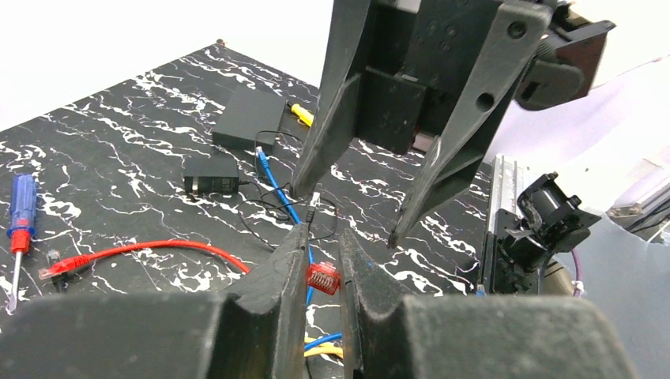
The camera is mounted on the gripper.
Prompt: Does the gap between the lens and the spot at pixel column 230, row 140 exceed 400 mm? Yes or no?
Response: Yes.

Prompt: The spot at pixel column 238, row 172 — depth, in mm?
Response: 492 mm.

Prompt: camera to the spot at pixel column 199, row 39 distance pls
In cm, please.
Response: 77.7 cm.

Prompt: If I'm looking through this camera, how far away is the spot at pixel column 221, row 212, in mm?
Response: 474 mm.

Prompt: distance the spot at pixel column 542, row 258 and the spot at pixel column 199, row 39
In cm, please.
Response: 80.6 cm.

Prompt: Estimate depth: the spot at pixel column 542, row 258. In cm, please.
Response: 49.3 cm.

